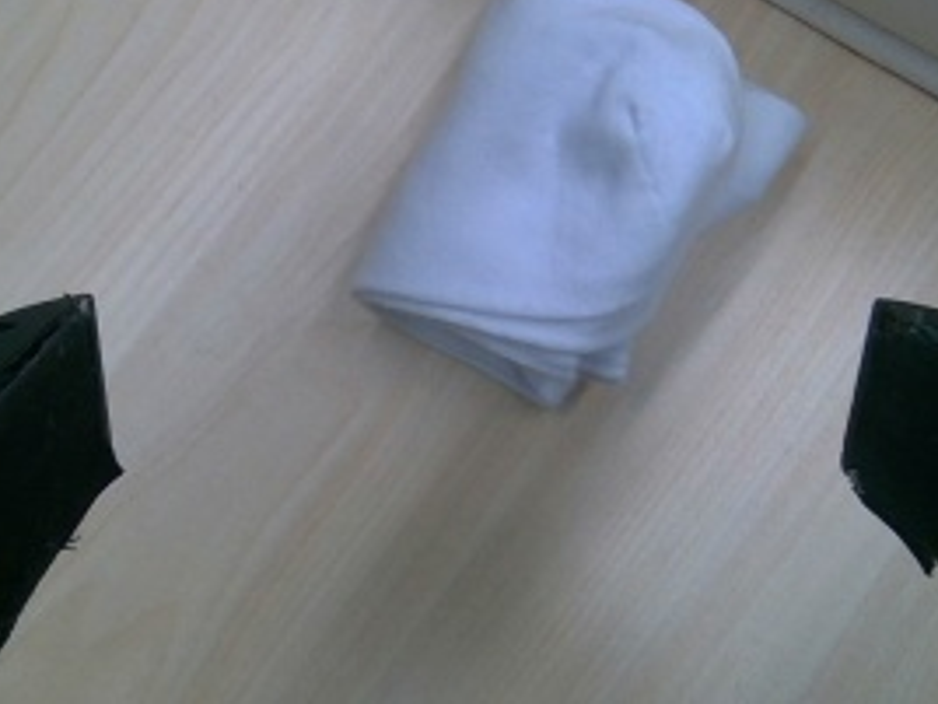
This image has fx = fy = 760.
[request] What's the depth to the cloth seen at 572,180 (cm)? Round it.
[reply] The cloth seen at 572,180 is at a depth of 16 centimeters.
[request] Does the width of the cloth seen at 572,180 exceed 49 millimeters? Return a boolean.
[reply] True
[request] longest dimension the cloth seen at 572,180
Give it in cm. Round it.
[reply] The estimate for the length of the cloth seen at 572,180 is 10 centimeters.
